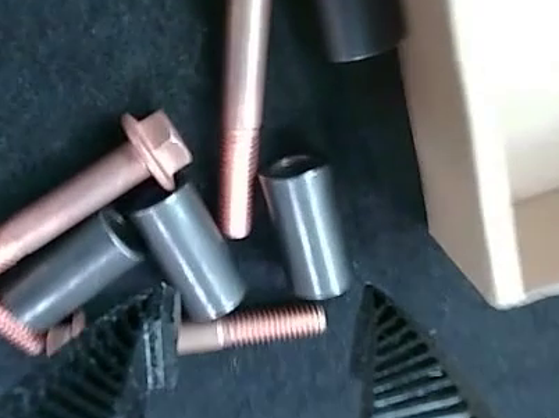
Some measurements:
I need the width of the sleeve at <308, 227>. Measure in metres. 0.017 m
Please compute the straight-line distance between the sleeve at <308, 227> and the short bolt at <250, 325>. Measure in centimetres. 3.6 cm
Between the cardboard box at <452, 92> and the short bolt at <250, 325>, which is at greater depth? The short bolt
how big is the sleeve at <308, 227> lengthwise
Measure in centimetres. 4.0 cm
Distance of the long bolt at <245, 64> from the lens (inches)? 5.9 in
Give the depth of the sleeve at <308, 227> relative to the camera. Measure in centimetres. 16.6 cm
